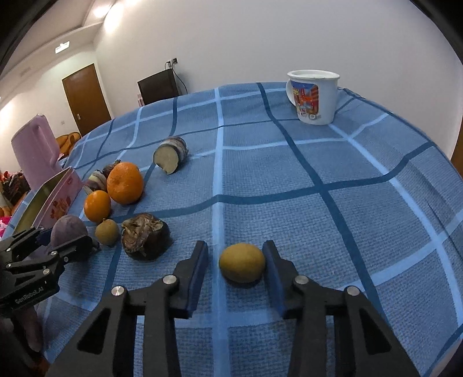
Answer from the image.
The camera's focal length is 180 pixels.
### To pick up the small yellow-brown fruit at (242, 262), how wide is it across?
~2.8 cm

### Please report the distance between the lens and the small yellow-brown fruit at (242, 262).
~9.9 cm

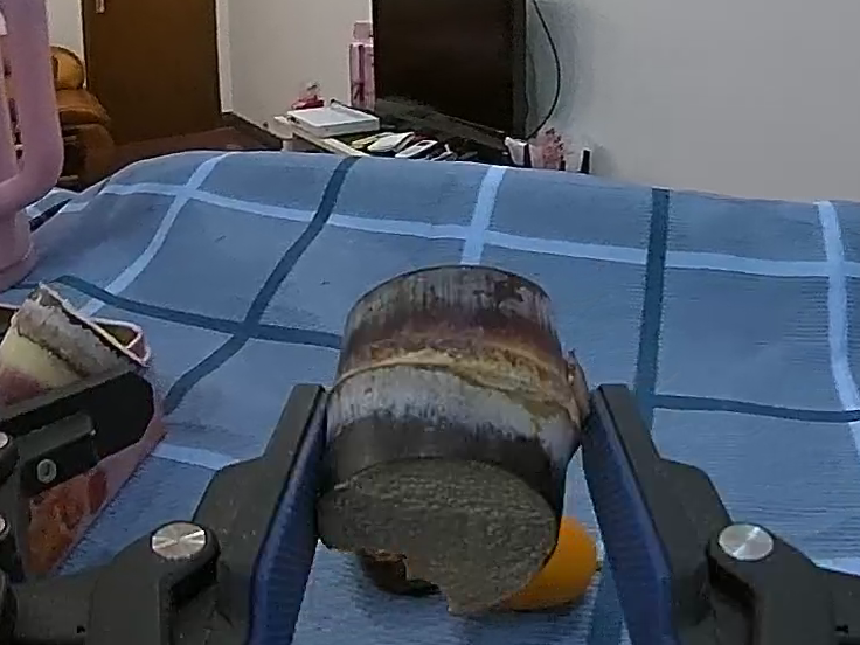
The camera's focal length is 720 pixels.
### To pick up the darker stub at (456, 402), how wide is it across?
~3.7 cm

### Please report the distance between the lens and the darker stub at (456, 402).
~9.7 cm

